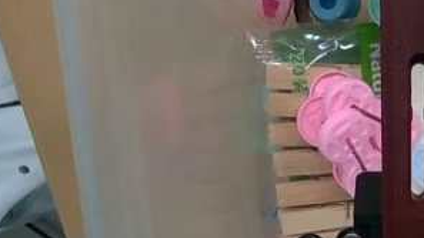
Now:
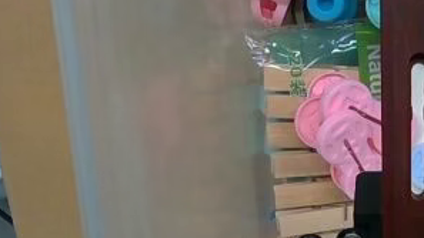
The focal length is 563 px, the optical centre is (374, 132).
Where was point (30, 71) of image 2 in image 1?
[47, 49]
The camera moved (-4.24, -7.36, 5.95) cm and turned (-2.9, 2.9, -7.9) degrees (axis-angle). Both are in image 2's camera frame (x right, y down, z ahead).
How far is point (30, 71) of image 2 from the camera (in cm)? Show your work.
Match in image 1: (47, 49)
Lens distortion: too large to triangulate
Depth ~ 30.6 cm
